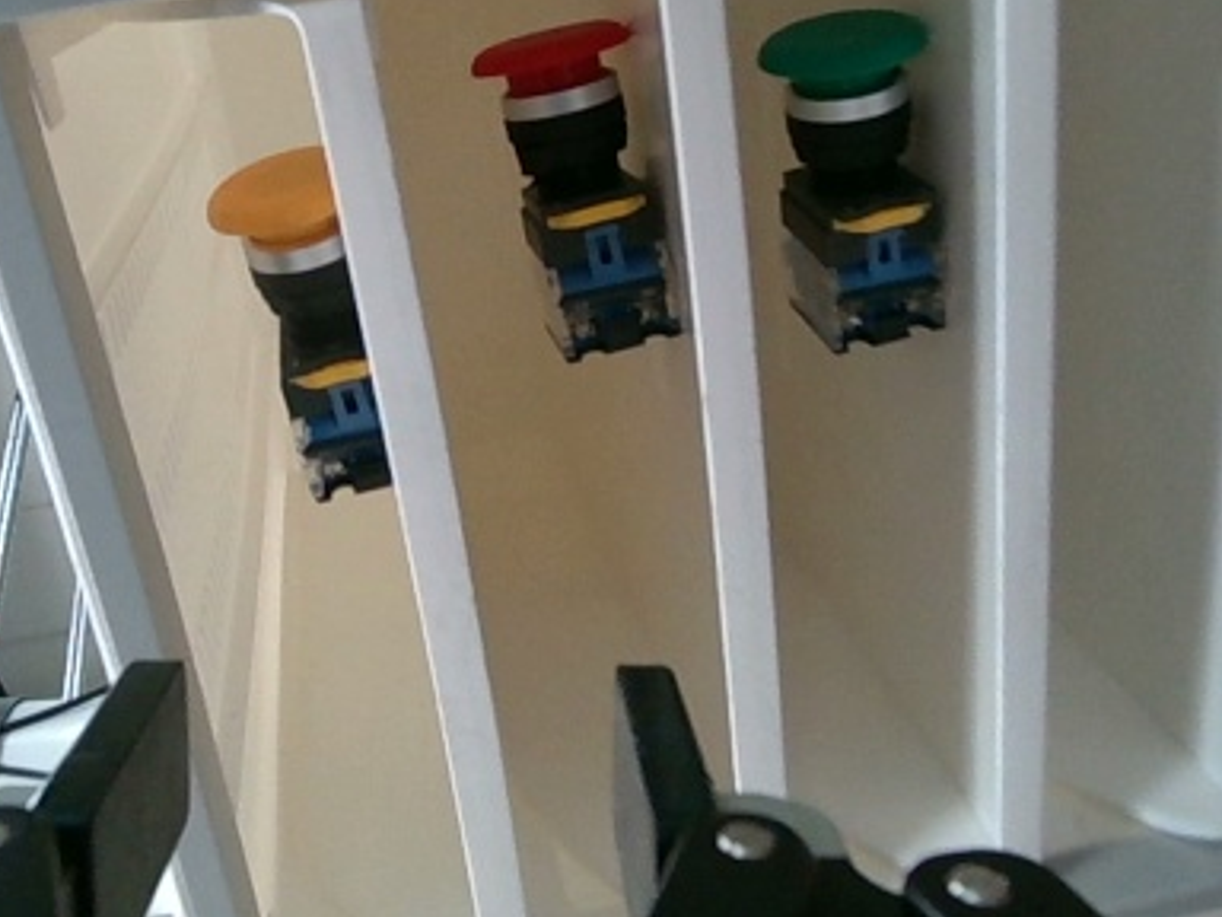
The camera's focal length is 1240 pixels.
> If I drag the red-capped button at (548, 62) straight toward the green-capped button at (838, 55), which way does it move in the image, left or right? Answer in JSON.
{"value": "right"}
> In a pixel editor, which arrow, right or left, would you hold to drag a marker placed on the green-capped button at (838, 55) over to the red-capped button at (548, 62)? Answer in JSON.
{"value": "left"}
